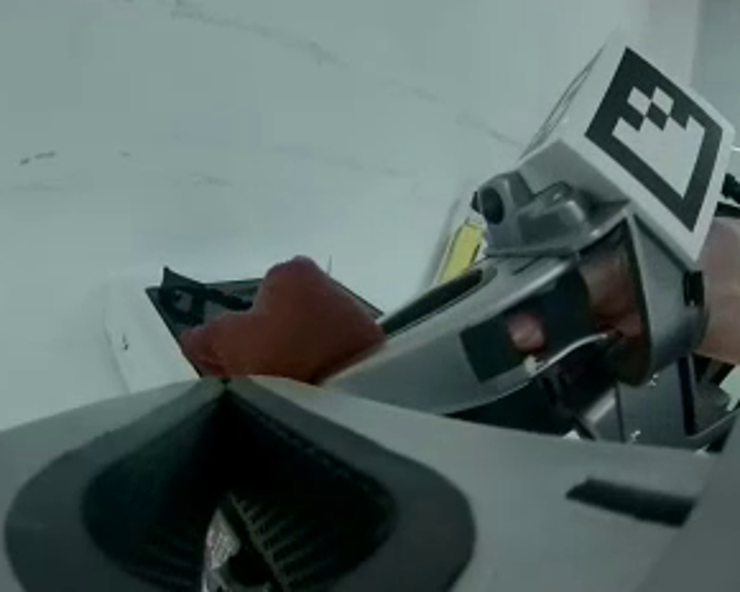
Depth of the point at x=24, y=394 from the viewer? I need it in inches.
9.4

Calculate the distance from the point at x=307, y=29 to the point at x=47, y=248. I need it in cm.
31.5

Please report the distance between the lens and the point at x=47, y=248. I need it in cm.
23.2

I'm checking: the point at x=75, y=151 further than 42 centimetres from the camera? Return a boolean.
false

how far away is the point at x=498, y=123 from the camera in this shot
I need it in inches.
27.2

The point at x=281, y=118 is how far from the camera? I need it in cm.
34.1

